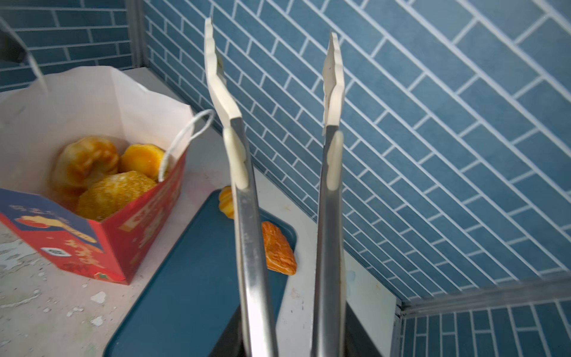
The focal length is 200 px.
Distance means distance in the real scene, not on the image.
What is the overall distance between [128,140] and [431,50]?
0.553 m

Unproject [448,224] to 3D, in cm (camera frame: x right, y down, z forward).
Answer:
(37.6, 8.2, 47.9)

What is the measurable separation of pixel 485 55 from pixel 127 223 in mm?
558

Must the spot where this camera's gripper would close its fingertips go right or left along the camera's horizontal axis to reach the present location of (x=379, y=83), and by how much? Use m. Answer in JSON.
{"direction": "right", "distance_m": 0.178}

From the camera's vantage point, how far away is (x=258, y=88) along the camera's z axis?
0.534 meters

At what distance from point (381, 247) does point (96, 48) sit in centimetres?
100.5

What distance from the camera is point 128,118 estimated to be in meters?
0.333

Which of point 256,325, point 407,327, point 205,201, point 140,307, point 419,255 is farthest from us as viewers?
point 407,327

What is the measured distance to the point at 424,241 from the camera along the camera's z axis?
53.3 cm

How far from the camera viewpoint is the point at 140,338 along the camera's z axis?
0.352m

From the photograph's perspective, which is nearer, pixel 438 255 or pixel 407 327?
pixel 438 255

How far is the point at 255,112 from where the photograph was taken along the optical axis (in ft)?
1.892

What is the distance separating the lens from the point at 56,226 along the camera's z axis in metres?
0.214

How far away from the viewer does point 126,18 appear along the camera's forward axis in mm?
598

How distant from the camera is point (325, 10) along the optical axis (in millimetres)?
385

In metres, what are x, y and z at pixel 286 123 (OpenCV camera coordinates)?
(-0.010, -0.161, 0.544)

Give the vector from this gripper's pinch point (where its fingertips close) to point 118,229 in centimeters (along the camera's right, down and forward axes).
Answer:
(-19.6, -0.6, 13.6)

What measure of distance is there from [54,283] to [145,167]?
0.233 meters

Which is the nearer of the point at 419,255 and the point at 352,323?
the point at 352,323

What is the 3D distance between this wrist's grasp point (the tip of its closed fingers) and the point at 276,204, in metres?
0.547

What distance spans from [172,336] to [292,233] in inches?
13.76

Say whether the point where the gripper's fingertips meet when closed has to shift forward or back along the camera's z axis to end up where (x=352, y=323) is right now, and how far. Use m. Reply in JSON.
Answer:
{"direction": "back", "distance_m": 0.019}

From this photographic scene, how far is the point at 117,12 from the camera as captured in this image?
1.883 ft

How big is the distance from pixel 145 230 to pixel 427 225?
599mm

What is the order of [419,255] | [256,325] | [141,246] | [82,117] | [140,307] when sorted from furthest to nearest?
[419,255], [140,307], [141,246], [82,117], [256,325]

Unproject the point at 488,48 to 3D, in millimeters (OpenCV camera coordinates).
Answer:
(307, -203, 312)

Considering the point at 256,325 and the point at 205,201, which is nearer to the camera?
the point at 256,325
